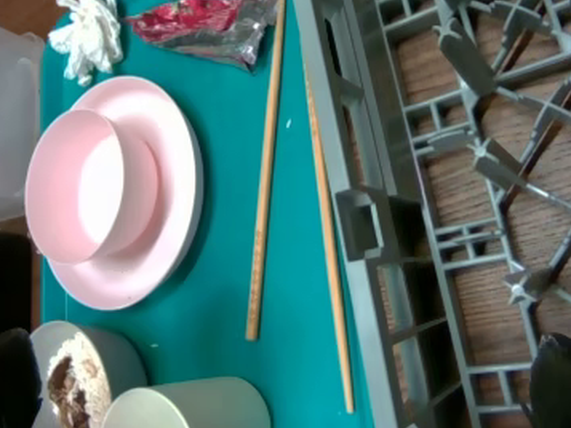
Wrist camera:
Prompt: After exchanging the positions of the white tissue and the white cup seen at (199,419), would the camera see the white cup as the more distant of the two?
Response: yes

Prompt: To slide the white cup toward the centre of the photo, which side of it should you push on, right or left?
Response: left

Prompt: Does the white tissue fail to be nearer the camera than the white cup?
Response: yes

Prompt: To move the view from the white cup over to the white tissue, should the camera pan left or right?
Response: left

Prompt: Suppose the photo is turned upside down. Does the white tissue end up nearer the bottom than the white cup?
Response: yes

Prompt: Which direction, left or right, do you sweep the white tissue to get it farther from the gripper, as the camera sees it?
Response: left

